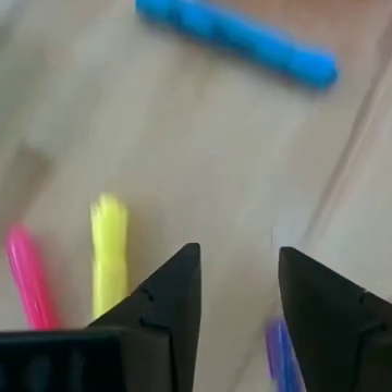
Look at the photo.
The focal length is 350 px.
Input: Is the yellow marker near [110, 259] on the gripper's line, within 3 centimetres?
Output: nope
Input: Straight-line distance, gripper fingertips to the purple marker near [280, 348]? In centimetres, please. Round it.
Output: The gap is 9 centimetres.
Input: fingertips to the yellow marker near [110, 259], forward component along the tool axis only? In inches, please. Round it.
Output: I'd say 2 inches.
